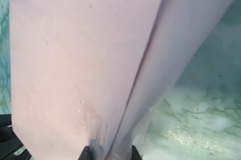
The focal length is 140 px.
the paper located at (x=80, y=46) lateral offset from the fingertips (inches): left 0.6
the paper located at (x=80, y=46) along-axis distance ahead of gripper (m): 0.021
